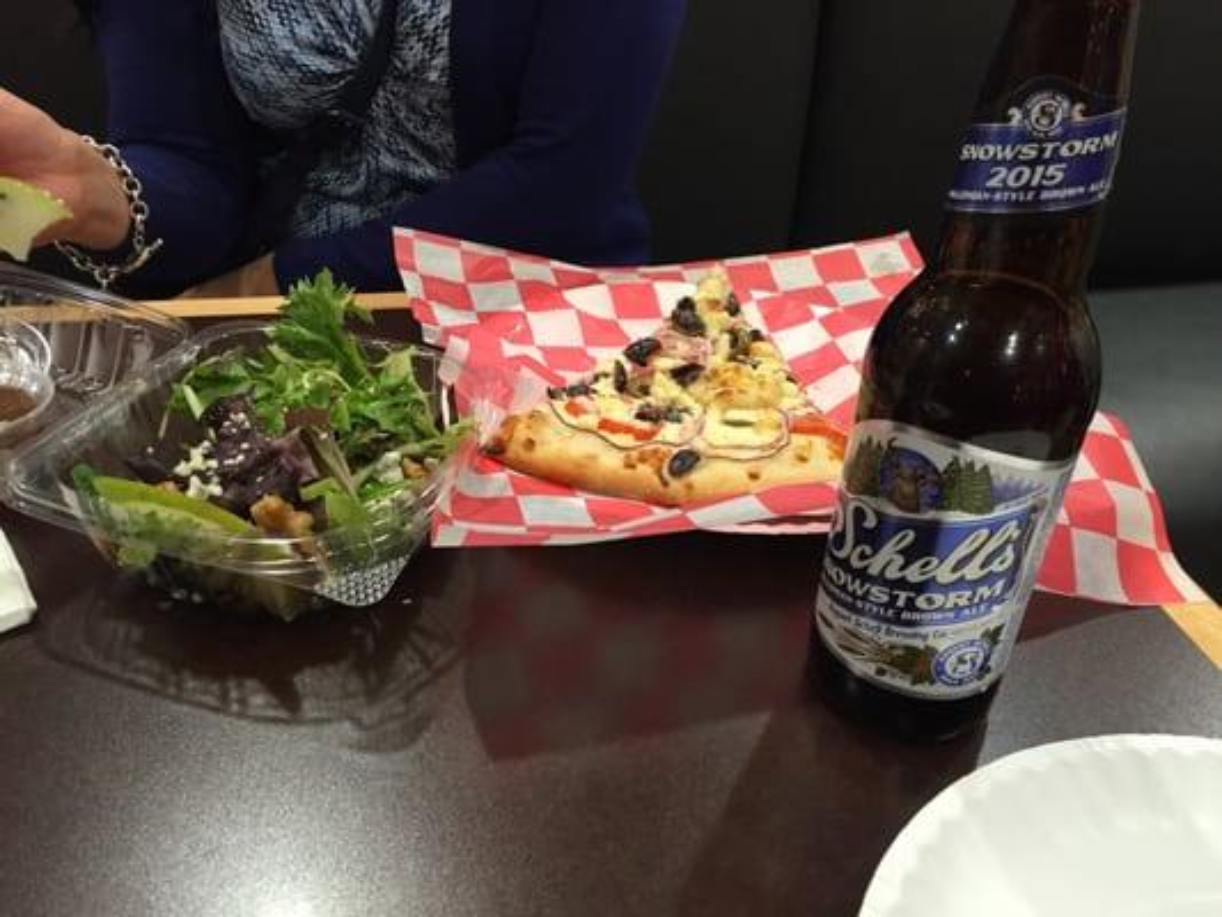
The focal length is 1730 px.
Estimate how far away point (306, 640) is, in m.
0.668
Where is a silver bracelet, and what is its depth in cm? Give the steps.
Location: (136, 225)
Opposite edges: (108, 287), (118, 150)
Apparent span = sqrt((118 - 108)^2 + (287 - 150)^2) = 137 px
True span ≈ 7.9 cm
Distance = focal length * true span / apparent span = 1730 * 7.9 / 137 = 99.8 cm
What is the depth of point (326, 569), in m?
0.661
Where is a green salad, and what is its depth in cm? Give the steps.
Location: (285, 436)
Opposite edges: (97, 510), (418, 381)
Apparent span = sqrt((418 - 97)^2 + (510 - 381)^2) = 346 px
True span ≈ 14.1 cm
Distance = focal length * true span / apparent span = 1730 * 14.1 / 346 = 70.5 cm
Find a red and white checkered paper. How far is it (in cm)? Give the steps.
Location: (821, 354)
Opposite edges: (416, 312), (1158, 505)
Apparent span = sqrt((1158 - 416)^2 + (505 - 312)^2) = 767 px
True span ≈ 39.7 cm
Distance = focal length * true span / apparent span = 1730 * 39.7 / 767 = 89.5 cm
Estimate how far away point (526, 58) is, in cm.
100.3
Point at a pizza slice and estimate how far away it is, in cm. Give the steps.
Location: (682, 413)
Opposite edges: (484, 445), (805, 400)
Apparent span = sqrt((805 - 484)^2 + (445 - 400)^2) = 324 px
True span ≈ 15.2 cm
Distance = focal length * true span / apparent span = 1730 * 15.2 / 324 = 81.2 cm
